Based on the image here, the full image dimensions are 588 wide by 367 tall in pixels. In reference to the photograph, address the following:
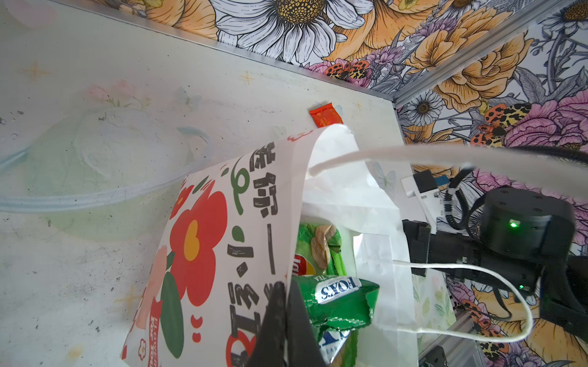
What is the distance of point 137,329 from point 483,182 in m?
0.874

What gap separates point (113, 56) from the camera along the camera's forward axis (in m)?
0.345

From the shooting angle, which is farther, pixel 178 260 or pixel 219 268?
pixel 178 260

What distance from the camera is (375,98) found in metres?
0.732

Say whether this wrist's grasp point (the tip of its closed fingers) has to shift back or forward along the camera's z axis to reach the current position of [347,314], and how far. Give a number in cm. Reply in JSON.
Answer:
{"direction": "forward", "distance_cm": 7.0}

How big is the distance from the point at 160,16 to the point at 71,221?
0.382 m

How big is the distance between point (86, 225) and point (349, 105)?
2.116 feet

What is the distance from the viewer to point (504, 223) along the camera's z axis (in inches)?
9.19

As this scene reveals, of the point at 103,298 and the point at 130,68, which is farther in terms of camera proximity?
the point at 130,68

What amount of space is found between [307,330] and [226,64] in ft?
1.626

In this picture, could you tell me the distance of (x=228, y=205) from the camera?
0.135 m

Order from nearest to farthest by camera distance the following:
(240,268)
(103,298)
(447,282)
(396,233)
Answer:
(240,268) < (396,233) < (103,298) < (447,282)

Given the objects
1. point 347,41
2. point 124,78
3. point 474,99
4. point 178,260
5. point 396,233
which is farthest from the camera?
point 474,99

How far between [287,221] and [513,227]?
0.286 meters

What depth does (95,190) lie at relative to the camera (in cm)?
28.6

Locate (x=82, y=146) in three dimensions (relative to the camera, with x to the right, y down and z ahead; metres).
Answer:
(-0.290, -0.041, 0.293)

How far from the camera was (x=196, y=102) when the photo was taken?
1.297 feet

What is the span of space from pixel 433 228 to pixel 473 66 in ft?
2.058

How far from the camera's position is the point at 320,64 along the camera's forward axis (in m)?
0.607

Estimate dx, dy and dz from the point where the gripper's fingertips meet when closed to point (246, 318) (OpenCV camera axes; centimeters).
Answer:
(-1.8, 1.1, 0.3)

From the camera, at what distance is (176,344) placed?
136mm

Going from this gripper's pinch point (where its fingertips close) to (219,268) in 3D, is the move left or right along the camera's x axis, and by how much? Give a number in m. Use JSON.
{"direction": "left", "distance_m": 0.039}

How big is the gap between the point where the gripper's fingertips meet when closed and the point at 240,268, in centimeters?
2.8

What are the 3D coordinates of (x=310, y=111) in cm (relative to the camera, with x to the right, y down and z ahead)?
(6.2, -16.3, 54.6)

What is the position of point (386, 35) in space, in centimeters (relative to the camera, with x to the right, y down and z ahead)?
(26.4, -35.0, 54.4)

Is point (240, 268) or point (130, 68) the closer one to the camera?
point (240, 268)

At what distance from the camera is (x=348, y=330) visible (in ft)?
0.540
